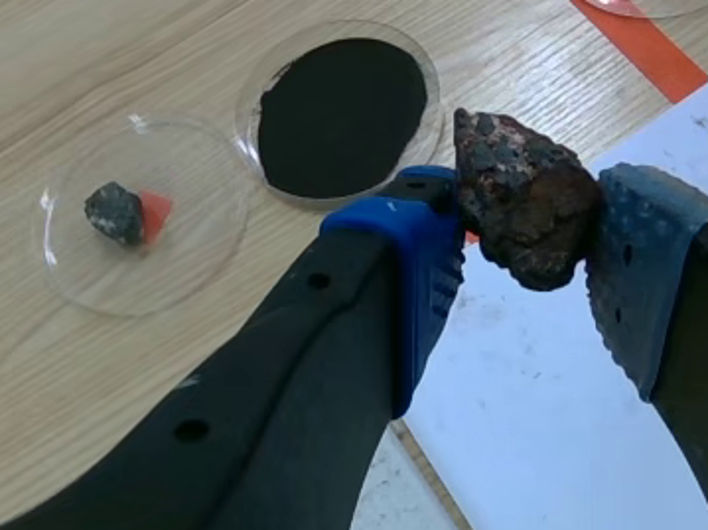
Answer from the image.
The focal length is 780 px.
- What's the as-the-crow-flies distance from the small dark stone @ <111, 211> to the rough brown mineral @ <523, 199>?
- about 8.7in
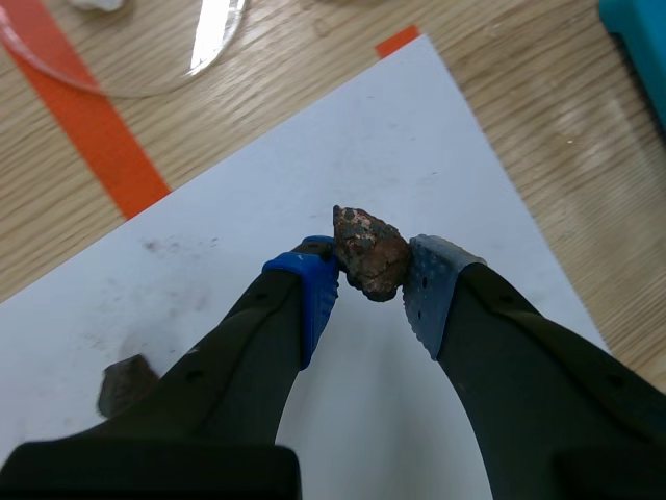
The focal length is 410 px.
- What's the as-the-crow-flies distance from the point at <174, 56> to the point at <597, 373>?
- about 6.4in
